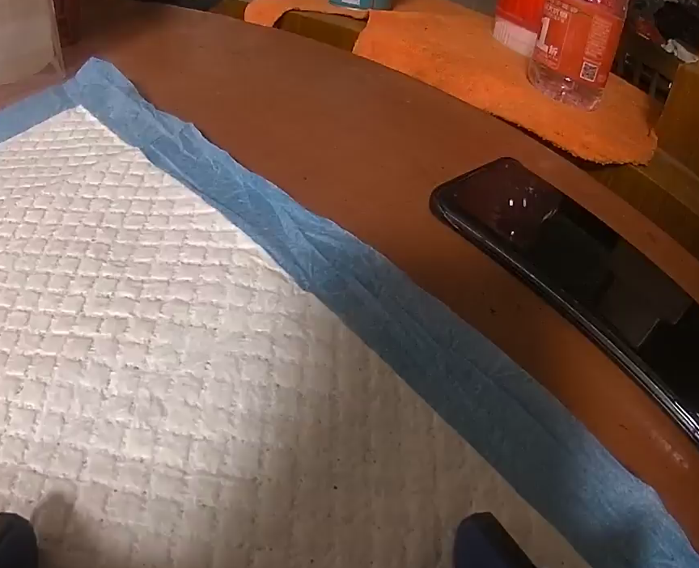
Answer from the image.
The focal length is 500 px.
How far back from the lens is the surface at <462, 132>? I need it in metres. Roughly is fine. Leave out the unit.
0.28
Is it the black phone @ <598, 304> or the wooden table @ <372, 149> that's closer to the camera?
black phone
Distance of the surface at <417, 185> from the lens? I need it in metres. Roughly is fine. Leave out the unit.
0.22
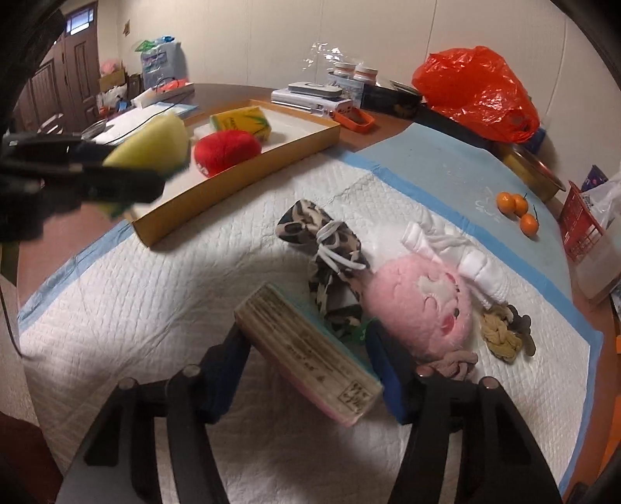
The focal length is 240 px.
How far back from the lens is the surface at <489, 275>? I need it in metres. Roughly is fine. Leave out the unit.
0.12
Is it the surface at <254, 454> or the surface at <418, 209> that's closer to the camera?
surface at <254, 454>
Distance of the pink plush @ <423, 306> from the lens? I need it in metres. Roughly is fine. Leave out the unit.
0.12
